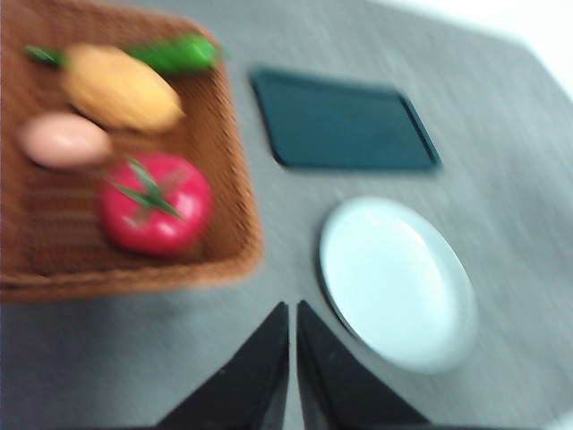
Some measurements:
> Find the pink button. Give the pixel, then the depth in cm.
I don't see a pink button.
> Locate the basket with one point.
x=234, y=237
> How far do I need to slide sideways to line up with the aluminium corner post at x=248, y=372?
There isn't an aluminium corner post in this view.
